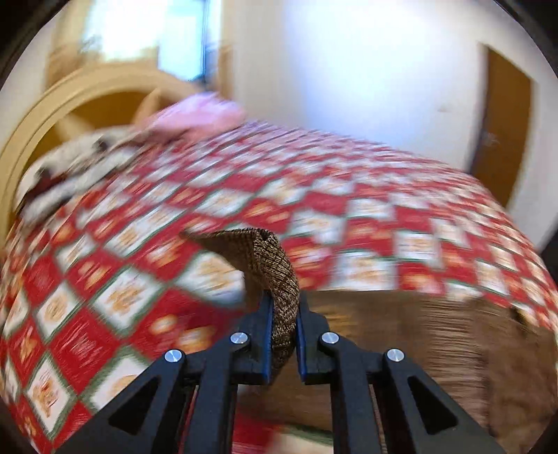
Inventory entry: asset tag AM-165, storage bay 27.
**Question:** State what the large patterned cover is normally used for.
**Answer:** It is normally used to cover a bed and keep a sleeper warm.

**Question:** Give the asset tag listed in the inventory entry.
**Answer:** The asset tag is AM-165.

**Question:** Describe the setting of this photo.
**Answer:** It is a bedroom with a bed against a pale wall.

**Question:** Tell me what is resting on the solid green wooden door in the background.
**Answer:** The door in the background is brown, not green, and nothing can be seen resting on it.

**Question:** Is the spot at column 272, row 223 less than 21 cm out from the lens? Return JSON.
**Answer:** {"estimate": false}

